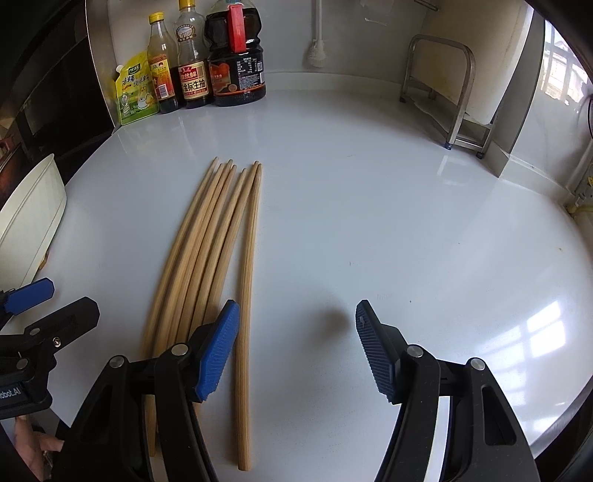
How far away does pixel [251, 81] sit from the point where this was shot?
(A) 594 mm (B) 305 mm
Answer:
B
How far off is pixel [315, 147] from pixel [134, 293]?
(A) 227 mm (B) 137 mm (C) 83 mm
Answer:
A
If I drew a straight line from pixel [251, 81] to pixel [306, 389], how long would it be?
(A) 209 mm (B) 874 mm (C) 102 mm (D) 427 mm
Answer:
D
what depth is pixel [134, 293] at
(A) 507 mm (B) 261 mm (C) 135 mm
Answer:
C
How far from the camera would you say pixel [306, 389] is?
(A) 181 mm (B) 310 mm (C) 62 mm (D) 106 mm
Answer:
D
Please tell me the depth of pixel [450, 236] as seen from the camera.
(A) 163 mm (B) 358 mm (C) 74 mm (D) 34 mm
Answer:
A
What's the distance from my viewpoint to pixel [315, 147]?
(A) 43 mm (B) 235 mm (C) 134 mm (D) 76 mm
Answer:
B
